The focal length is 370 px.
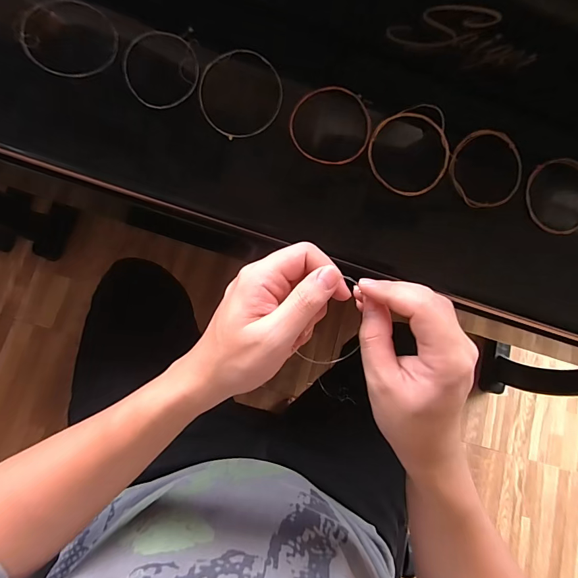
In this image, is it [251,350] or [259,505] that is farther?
[259,505]

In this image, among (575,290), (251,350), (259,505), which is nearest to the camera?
(251,350)

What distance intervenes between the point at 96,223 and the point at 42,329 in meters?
0.333

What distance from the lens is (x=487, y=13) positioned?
0.282 metres

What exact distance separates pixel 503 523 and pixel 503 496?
73 mm

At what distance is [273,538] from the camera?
31.3 centimetres

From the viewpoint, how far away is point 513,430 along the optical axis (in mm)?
1142

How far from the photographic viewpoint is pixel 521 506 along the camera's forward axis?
1.099 metres

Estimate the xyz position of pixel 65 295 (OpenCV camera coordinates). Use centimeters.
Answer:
(-64.3, 1.8, 105.7)

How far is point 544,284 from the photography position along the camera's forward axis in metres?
0.457

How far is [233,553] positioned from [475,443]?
106.3 cm

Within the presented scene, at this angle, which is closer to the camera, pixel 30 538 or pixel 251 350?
pixel 251 350

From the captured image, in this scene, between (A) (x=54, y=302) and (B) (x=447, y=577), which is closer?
(B) (x=447, y=577)

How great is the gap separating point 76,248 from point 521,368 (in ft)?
4.399

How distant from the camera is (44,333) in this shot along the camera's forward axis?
1.032 m

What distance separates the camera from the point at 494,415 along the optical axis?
1.136 meters

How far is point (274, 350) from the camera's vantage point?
0.722 feet

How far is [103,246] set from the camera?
3.554 ft

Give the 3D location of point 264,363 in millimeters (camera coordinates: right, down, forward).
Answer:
(-14, 45, 221)

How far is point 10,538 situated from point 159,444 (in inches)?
4.12

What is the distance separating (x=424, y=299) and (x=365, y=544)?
0.350m

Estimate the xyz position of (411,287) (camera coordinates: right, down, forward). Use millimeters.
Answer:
(74, -1, 222)

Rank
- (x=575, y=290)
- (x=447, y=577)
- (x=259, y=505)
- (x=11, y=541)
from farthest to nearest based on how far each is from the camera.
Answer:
1. (x=575, y=290)
2. (x=259, y=505)
3. (x=447, y=577)
4. (x=11, y=541)
